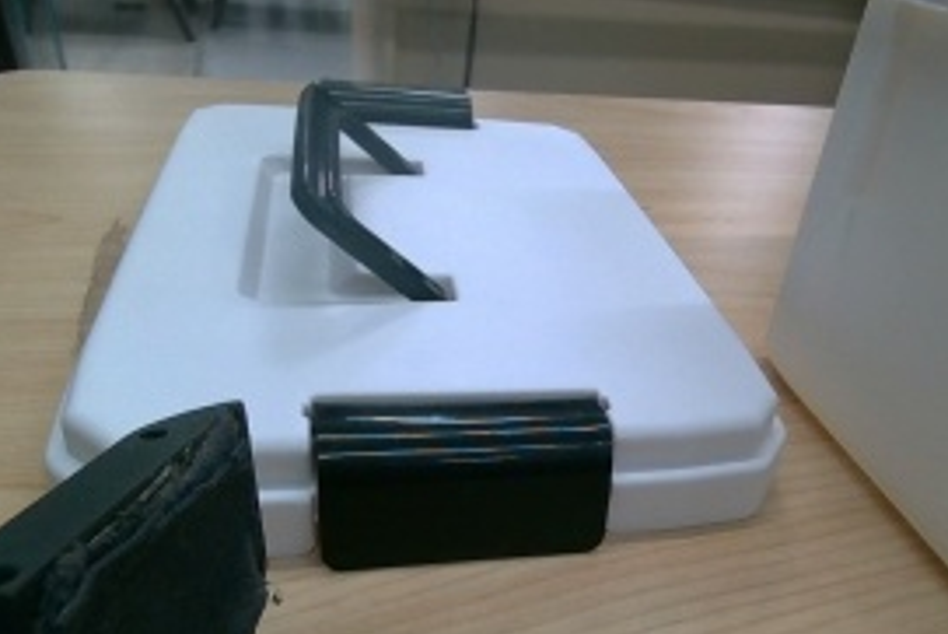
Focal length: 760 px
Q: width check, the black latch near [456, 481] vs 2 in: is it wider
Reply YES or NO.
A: NO
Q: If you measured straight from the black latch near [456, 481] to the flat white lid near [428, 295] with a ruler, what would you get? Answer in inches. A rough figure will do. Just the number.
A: 3
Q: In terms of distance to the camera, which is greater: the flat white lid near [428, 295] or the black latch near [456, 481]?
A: flat white lid
